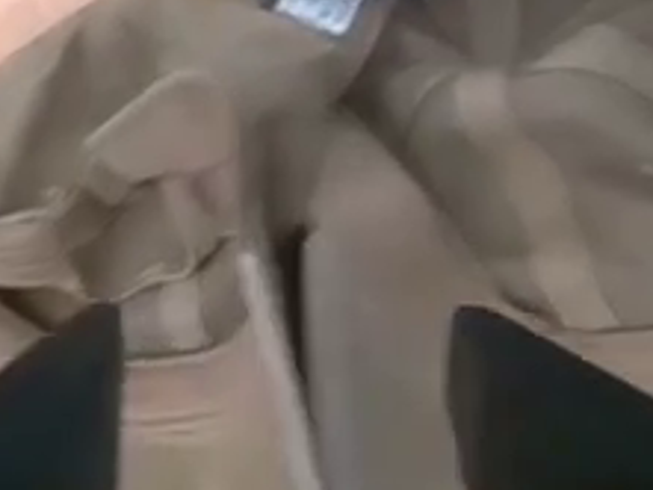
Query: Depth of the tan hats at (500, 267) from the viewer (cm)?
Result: 30.8 cm
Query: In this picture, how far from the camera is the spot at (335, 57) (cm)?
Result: 28.8 cm
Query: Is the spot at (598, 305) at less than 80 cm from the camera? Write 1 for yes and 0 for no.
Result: 1
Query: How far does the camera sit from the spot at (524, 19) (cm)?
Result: 29.5 cm
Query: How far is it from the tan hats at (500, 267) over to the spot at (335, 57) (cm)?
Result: 8.3 cm
